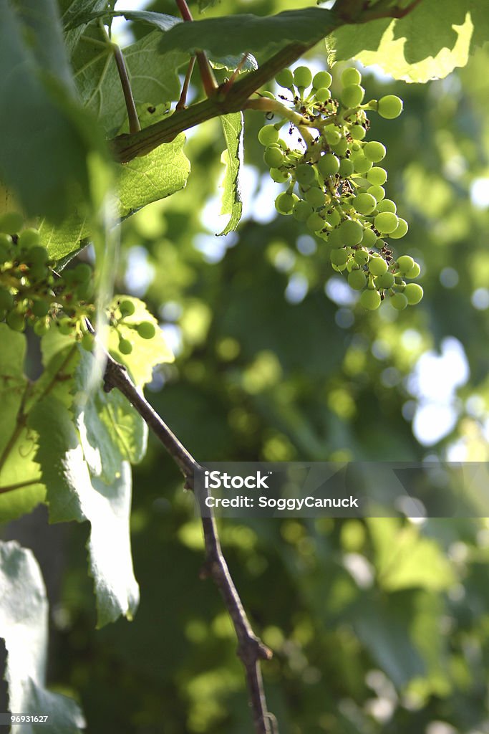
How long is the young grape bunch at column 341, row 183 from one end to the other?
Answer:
Estimated 102 mm.
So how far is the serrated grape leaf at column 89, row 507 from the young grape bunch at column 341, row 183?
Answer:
Straight line: 178 mm.
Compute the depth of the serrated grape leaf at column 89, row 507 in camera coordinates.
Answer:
Around 520 mm.
